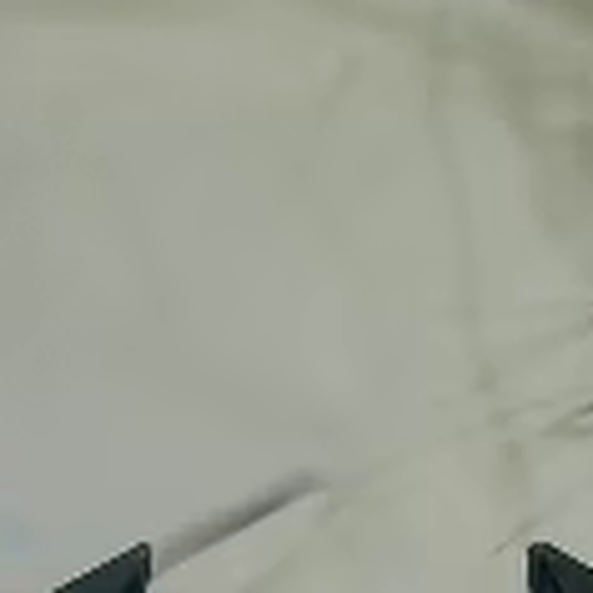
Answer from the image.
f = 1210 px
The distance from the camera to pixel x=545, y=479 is 0.448 meters.
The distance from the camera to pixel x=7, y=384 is 0.386 meters.
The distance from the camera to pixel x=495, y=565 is 0.429 meters.
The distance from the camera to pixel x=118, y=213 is 0.420 meters.
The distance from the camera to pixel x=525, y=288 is 0.469 meters.
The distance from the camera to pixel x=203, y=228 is 0.431 meters.
